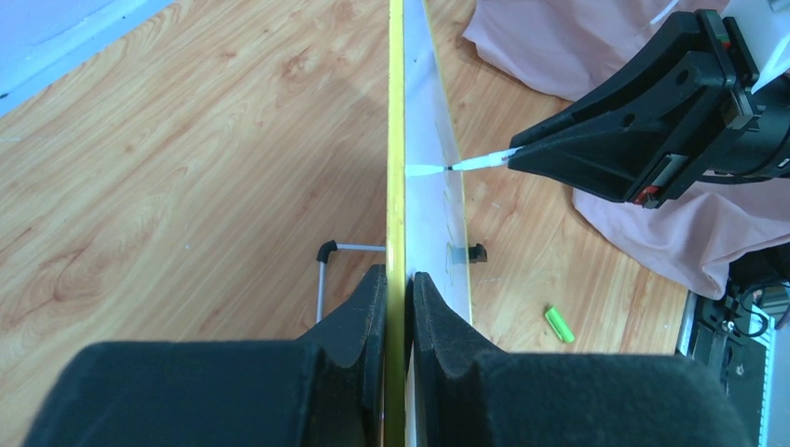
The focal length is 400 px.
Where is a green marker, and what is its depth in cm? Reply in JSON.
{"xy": [555, 318], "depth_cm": 42.8}
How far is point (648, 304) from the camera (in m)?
0.479
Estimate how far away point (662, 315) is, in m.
0.479
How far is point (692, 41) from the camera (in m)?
0.206
